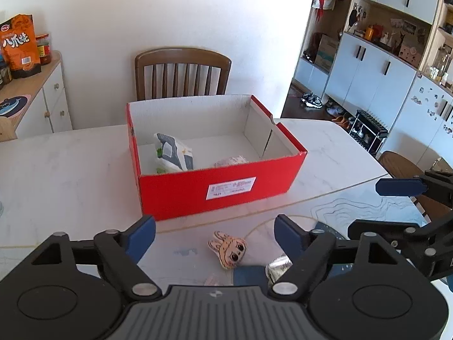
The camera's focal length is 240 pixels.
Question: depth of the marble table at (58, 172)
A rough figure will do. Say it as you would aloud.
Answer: sixteen inches

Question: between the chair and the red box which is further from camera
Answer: the chair

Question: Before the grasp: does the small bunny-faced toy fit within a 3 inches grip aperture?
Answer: yes

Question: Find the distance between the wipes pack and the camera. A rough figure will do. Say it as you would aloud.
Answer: sixteen inches

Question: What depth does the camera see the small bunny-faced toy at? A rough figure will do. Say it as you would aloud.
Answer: twelve inches

